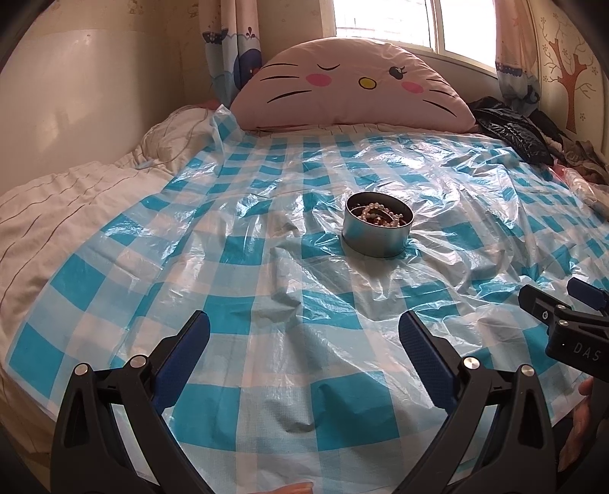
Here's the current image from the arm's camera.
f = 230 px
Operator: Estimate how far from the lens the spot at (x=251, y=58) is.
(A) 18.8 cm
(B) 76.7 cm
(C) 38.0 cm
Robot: (B) 76.7 cm
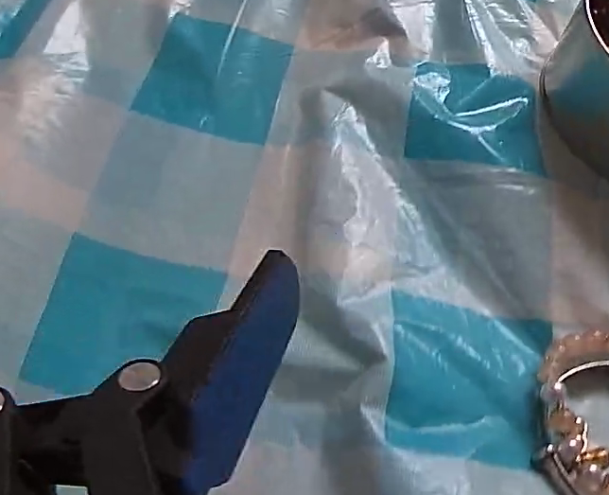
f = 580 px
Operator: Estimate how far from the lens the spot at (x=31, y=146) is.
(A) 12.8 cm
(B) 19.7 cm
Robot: (B) 19.7 cm
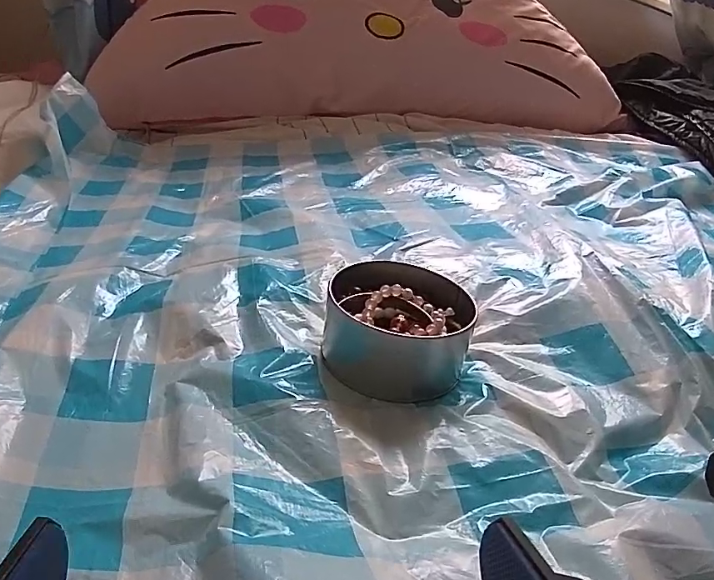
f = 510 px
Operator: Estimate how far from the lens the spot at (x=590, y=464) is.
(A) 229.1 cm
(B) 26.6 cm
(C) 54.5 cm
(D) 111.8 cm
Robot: (B) 26.6 cm
